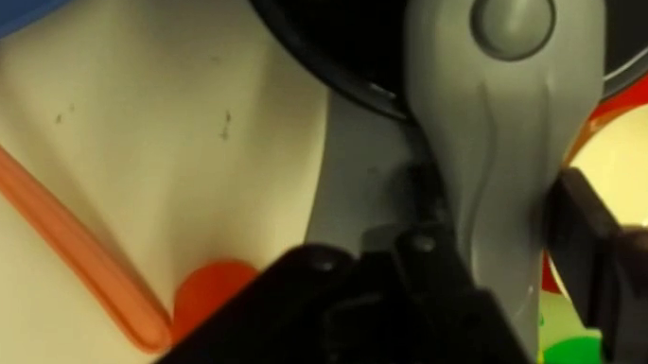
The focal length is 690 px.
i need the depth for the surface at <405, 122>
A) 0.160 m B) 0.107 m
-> A
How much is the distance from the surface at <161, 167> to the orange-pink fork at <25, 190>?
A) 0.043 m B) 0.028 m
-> A
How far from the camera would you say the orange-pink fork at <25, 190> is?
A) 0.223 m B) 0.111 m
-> A
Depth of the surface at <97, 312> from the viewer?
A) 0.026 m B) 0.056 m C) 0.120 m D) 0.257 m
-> D
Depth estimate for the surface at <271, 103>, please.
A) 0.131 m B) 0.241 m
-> B
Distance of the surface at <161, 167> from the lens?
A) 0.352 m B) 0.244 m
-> B
